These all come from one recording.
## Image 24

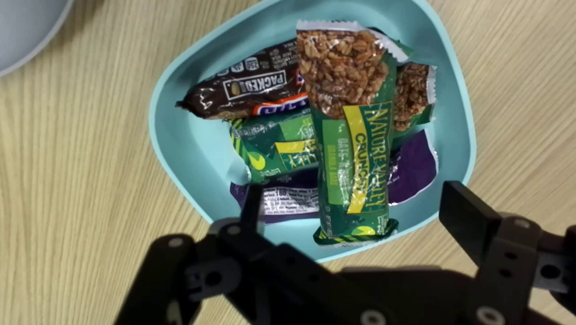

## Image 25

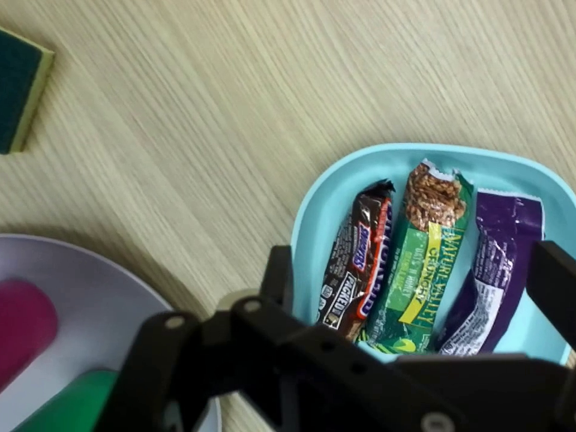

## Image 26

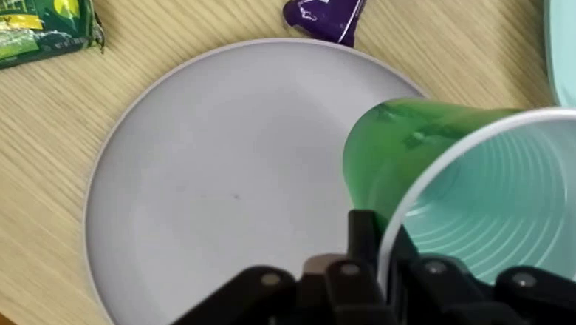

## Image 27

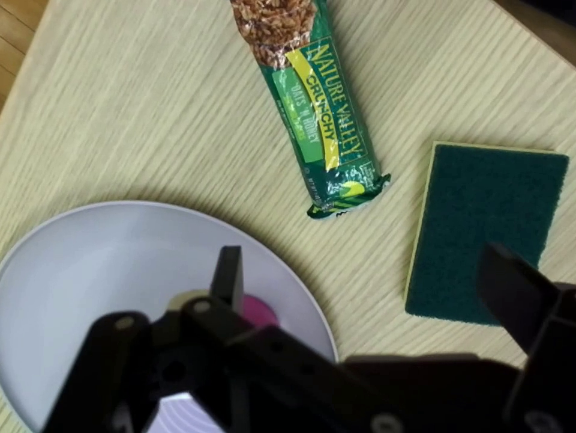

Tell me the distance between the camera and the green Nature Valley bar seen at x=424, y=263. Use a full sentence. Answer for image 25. From where the picture was taken, the green Nature Valley bar seen at x=424, y=263 is about 267 millimetres away.
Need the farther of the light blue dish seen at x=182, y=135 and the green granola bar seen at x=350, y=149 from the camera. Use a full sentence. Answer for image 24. Of the light blue dish seen at x=182, y=135 and the green granola bar seen at x=350, y=149, the more distant from the viewpoint is the light blue dish.
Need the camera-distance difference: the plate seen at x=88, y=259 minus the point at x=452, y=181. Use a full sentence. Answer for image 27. The offset in depth of the plate seen at x=88, y=259 relative to the point at x=452, y=181 is 54 millimetres.
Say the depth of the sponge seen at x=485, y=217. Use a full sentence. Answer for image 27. The scene depth at the sponge seen at x=485, y=217 is 256 millimetres.
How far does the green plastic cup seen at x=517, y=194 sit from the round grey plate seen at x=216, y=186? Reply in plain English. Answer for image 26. Straight-line distance, the round grey plate seen at x=216, y=186 to the green plastic cup seen at x=517, y=194: 203 millimetres.
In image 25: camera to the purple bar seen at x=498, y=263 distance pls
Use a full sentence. The picture puts the purple bar seen at x=498, y=263 at a depth of 264 millimetres.
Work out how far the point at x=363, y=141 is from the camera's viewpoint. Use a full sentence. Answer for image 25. The point at x=363, y=141 has a depth from the camera of 281 millimetres.
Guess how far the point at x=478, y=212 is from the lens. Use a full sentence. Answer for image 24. Measured from the camera, the point at x=478, y=212 is 129 millimetres away.
